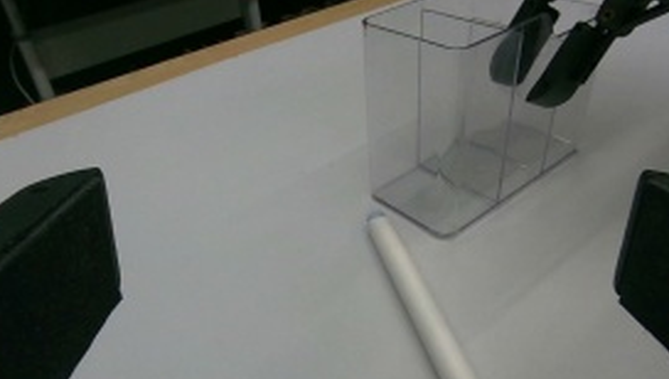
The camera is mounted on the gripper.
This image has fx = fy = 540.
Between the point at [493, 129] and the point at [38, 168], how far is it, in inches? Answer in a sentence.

The segment joining the point at [38, 168] and the point at [493, 129] has a length of 12.4 inches.

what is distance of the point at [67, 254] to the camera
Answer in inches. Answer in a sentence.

The point at [67, 254] lies at roughly 3.0 inches from the camera.

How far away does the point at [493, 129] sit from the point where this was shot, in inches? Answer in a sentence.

Seen from the camera, the point at [493, 129] lies at a depth of 10.2 inches.

